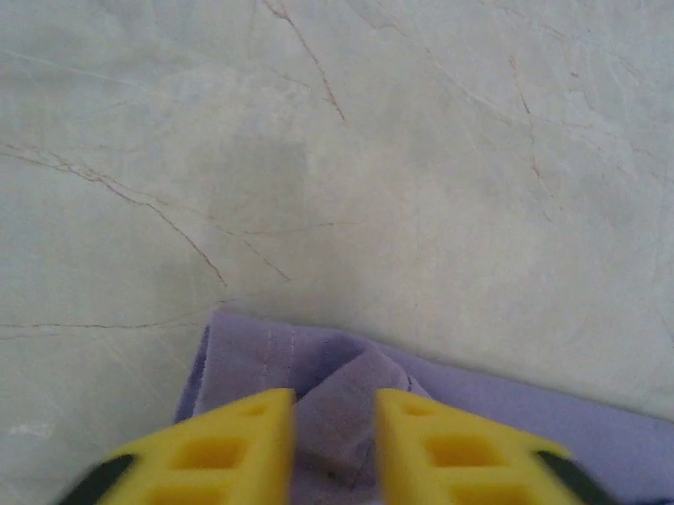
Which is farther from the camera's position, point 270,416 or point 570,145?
point 570,145

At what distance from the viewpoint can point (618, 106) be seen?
12.5cm

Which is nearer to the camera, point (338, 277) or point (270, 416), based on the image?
point (270, 416)

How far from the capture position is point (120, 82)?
0.10m

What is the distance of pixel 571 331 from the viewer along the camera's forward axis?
13.6 centimetres

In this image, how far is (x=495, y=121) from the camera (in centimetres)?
11.8

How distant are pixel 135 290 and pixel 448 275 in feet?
0.29

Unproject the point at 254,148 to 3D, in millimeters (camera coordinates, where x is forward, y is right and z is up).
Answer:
(107, -20, 27)

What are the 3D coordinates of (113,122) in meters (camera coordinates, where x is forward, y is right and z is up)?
(0.100, -0.053, 0.032)

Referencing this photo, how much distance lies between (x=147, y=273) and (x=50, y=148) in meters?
0.04

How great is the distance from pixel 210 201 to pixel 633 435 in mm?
161

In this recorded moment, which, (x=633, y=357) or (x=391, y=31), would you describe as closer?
(x=391, y=31)

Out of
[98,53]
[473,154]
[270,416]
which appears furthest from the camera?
[473,154]

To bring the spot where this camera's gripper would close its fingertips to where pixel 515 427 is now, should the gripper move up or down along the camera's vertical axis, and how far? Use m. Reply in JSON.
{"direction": "down", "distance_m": 0.020}

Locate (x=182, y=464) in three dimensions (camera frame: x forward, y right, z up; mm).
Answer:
(68, -24, -35)

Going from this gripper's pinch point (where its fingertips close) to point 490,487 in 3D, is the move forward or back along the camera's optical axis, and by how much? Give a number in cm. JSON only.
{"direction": "back", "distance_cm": 3.5}

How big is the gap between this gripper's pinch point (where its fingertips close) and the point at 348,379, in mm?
9

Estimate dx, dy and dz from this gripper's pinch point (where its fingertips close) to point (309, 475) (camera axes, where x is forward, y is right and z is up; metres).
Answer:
(0.006, -0.006, -0.018)

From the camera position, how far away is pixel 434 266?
0.402ft

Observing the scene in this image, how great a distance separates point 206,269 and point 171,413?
0.04 meters

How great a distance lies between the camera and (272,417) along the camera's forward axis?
75mm

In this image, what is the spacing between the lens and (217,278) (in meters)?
0.11

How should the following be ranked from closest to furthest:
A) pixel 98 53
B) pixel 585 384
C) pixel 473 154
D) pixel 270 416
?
1. pixel 270 416
2. pixel 98 53
3. pixel 473 154
4. pixel 585 384

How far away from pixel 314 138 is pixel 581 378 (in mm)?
120

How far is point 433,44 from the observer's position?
0.365 ft

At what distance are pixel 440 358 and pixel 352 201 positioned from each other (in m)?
0.06

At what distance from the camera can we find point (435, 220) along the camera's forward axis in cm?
12.0
